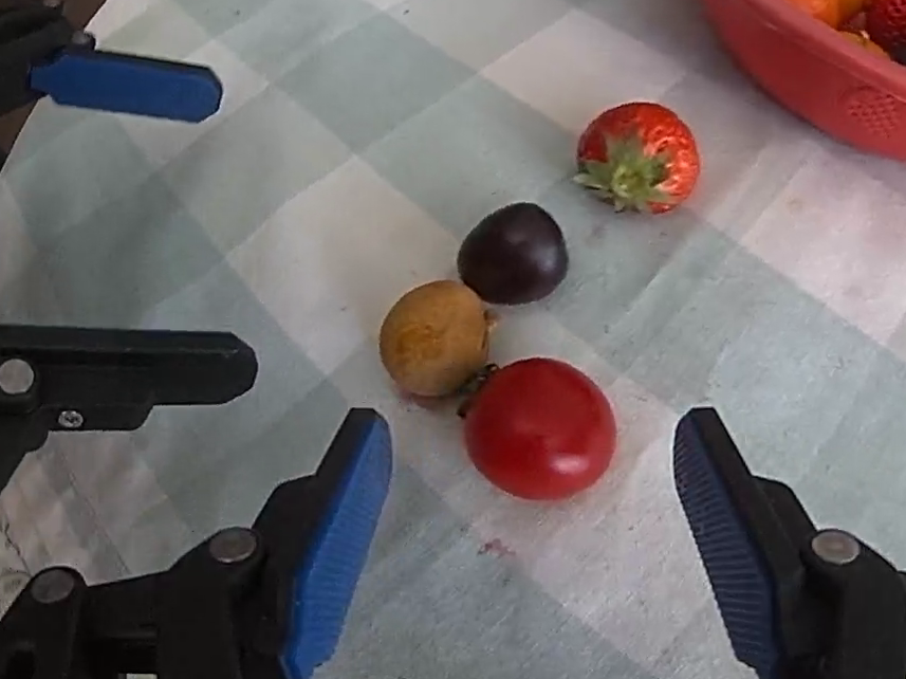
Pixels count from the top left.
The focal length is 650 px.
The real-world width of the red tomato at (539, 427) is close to 32 mm.
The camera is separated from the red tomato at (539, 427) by 130 mm.
